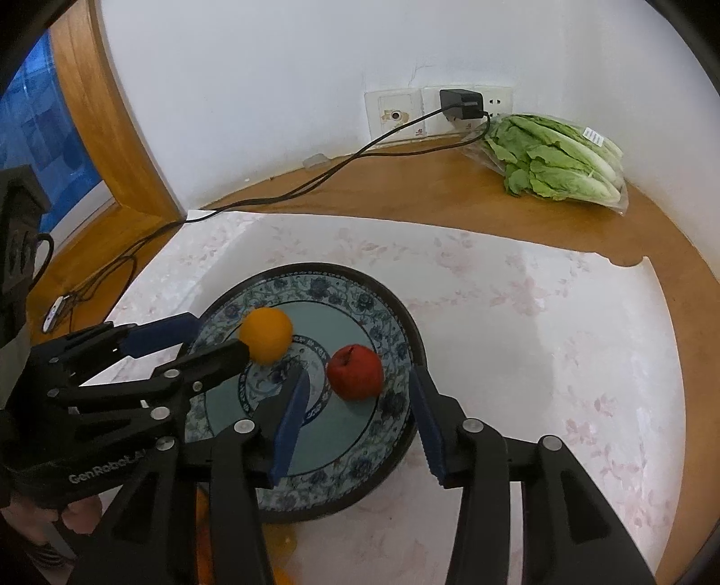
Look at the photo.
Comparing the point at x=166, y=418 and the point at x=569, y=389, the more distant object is the point at x=569, y=389.
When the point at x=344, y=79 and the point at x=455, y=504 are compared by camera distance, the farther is the point at x=344, y=79.
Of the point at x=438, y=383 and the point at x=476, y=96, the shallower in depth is the point at x=438, y=383.
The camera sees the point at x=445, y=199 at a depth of 27.4 centimeters.
